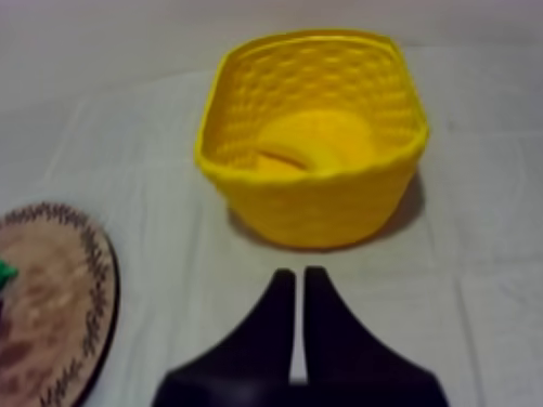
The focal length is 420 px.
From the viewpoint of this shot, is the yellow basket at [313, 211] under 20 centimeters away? no
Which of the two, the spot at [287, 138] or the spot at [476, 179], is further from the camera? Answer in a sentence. Looking at the spot at [287, 138] and the spot at [476, 179], the one further back is the spot at [287, 138].
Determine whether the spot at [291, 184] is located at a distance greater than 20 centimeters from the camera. yes
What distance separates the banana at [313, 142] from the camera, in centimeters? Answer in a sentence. The camera is separated from the banana at [313, 142] by 45.6 centimeters.
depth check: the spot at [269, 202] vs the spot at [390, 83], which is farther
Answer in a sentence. Out of the spot at [269, 202] and the spot at [390, 83], the one further from the camera is the spot at [390, 83].
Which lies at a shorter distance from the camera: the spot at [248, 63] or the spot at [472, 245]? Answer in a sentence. In the comparison between the spot at [248, 63] and the spot at [472, 245], the closer to the camera is the spot at [472, 245].
